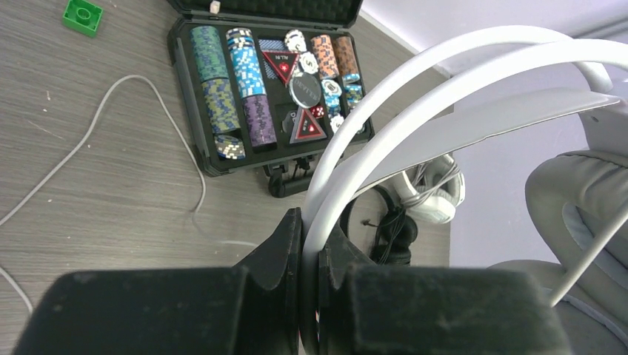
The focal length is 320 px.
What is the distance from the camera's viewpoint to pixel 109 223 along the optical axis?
0.384m

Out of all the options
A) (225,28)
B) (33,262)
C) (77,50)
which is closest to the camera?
(33,262)

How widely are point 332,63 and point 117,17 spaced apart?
1.033 ft

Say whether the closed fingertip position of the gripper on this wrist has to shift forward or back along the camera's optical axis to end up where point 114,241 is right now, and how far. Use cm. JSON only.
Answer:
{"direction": "forward", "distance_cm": 23.6}

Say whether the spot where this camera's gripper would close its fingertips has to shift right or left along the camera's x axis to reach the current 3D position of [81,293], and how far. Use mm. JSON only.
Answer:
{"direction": "left", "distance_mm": 21}

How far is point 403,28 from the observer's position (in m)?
0.769

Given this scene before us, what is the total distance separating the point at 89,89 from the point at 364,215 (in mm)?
496

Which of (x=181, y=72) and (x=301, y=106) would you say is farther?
(x=301, y=106)

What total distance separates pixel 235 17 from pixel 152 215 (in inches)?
11.59

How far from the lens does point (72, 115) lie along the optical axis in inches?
14.62

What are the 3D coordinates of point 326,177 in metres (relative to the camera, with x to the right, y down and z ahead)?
(0.004, -0.001, 0.112)

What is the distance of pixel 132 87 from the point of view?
413 mm

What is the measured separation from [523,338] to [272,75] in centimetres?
49.7

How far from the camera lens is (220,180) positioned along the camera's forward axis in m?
0.474

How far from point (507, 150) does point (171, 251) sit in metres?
0.799

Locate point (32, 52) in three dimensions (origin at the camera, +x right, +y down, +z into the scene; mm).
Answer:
(-314, -142, 353)

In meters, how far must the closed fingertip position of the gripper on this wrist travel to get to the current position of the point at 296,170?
0.385

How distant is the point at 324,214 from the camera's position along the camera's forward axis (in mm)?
99

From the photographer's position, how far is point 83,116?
377 millimetres

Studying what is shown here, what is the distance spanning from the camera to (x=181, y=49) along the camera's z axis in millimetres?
403

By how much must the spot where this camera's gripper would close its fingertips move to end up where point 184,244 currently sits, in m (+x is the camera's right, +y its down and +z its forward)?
(-0.175, 0.071, 0.286)

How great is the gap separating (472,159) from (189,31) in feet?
2.507

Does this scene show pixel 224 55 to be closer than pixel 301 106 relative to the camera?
Yes

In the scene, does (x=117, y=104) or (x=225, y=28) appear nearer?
(x=117, y=104)

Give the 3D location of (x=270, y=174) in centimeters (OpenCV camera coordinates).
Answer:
(-6.4, -0.8, 47.8)

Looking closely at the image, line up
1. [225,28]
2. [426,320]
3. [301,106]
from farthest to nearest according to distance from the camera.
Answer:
1. [301,106]
2. [225,28]
3. [426,320]

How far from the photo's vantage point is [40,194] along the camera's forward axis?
34.7cm
